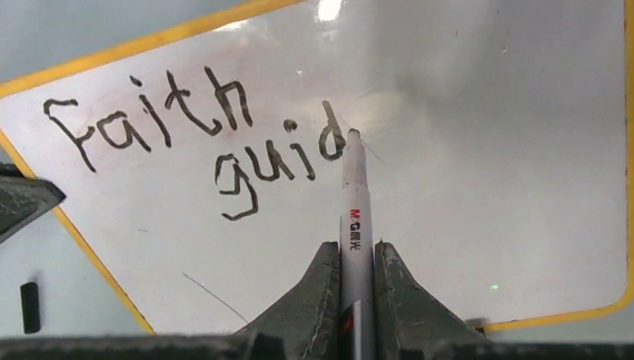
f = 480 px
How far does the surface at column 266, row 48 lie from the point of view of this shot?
It's 20.7 centimetres away.
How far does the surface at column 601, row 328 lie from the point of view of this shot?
It's 26.4 centimetres away.
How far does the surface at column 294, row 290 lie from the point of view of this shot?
It's 10.2 centimetres away.
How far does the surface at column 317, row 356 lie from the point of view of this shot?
It's 6.6 centimetres away.
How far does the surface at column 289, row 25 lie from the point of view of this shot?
It's 20.0 centimetres away.
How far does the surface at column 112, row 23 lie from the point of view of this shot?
It's 48.5 centimetres away.
